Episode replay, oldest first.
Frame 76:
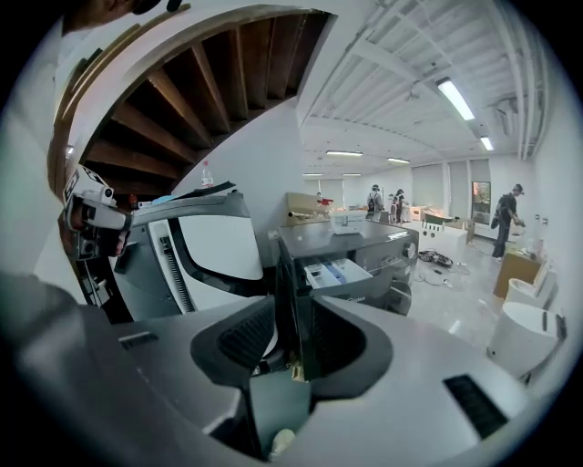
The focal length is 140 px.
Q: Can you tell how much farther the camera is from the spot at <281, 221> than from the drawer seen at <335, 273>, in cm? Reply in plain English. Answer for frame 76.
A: 142.2 cm behind.
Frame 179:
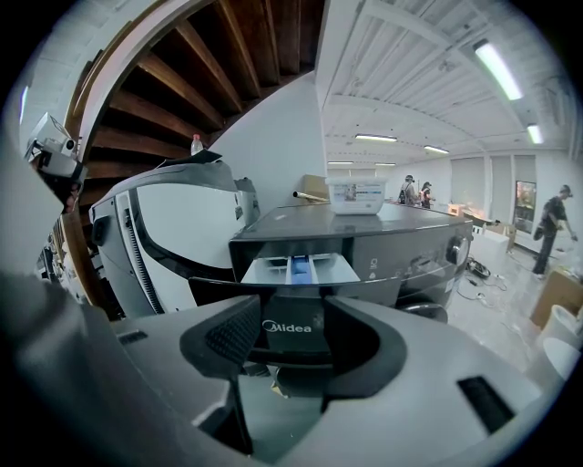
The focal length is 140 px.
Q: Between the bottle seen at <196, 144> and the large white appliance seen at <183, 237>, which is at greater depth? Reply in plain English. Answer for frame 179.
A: The bottle is deeper.
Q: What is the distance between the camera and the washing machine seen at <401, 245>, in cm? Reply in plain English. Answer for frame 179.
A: Close to 19.3 cm.
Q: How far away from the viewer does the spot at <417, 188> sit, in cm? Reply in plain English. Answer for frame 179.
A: Its depth is about 347.4 cm.
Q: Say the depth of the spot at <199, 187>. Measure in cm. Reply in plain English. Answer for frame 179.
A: The camera is 36.7 cm from the spot at <199, 187>.
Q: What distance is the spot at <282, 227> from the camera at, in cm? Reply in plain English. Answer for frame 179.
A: That's 27.0 cm.
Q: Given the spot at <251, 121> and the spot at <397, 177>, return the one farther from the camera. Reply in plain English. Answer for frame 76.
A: The spot at <397, 177> sits farther back.
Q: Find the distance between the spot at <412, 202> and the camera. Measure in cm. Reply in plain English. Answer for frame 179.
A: The camera is 294.3 cm from the spot at <412, 202>.
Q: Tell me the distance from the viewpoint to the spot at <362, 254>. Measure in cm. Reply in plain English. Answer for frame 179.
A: It's about 20.0 cm away.
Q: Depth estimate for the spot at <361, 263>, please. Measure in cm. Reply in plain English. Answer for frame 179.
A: 20.3 cm or so.
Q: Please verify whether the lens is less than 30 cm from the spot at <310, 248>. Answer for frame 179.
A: Yes
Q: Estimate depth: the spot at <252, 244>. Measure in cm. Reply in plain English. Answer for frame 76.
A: Roughly 59.3 cm from the viewpoint.
